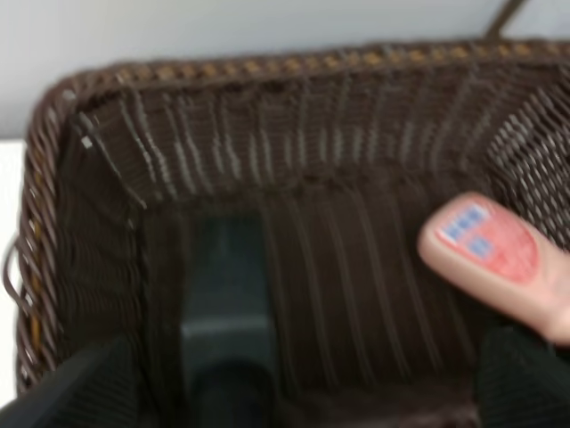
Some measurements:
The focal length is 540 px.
**Question:** Which direction and how far sideways to align the fingertips with the pink small bottle @ [482, 247]? Roughly is fine. Tell me briefly.
**Answer:** 10 cm to the right, approximately.

**Question:** The pink small bottle @ [482, 247]: still ahead of the fingertips after they advance 6.8 cm in the direction they face? Yes or no?
**Answer:** Yes

